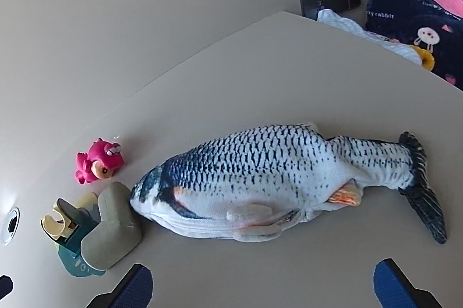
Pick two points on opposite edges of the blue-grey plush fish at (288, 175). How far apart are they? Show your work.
True size: about 7.1 cm
Opposite edges: (288, 227), (289, 125)
Size in the image = sqrt((289 - 288)^2 + (227 - 125)^2) = 102 px
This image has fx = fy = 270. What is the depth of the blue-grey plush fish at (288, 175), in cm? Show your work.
Distance from the camera = focal length * true size / size in the image = 270 * 7.1 / 102 = 18.8 cm
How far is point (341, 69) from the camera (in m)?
0.287
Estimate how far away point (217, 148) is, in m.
0.191
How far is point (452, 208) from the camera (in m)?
0.180
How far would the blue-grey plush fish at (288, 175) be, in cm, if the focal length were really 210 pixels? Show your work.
Distance from the camera = focal length * true size / size in the image = 210 * 7.1 / 102 = 14.6 cm
